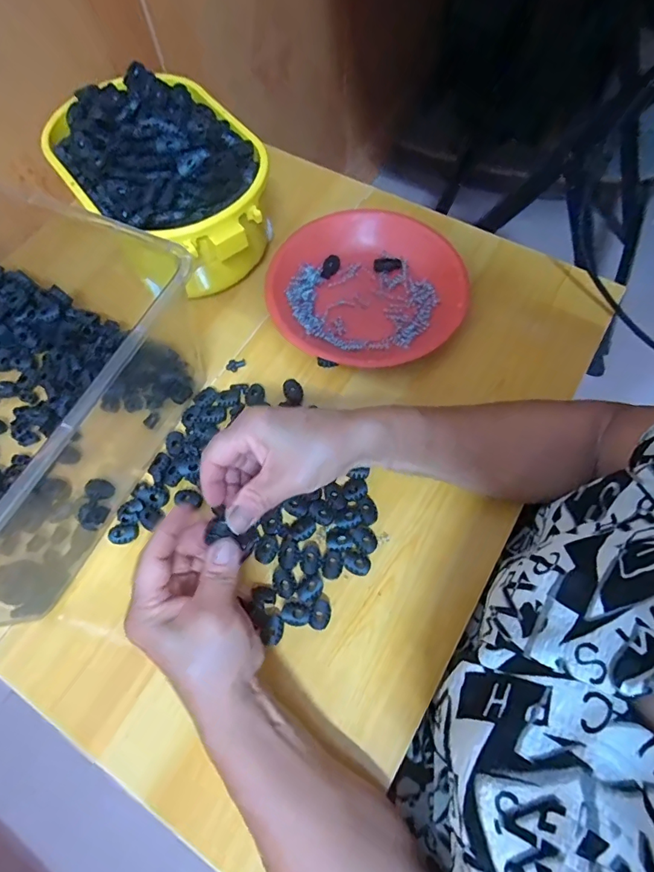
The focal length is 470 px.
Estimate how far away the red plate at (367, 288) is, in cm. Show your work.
Edges: (265, 288), (469, 288)
True span ≈ 20.6 cm
Apparent span = 469 − 265 = 204 px
Distance from the camera = focal length × true span / apparent span = 470 × 20.6 / 204 = 47.5 cm
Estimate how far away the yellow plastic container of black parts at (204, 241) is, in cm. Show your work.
Edges: (72, 96), (260, 261)
True span ≈ 24.9 cm
Apparent span = √((260 − 72)² + (261 − 96)²) = 250 px
Distance from the camera = focal length × true span / apparent span = 470 × 24.9 / 250 = 46.8 cm
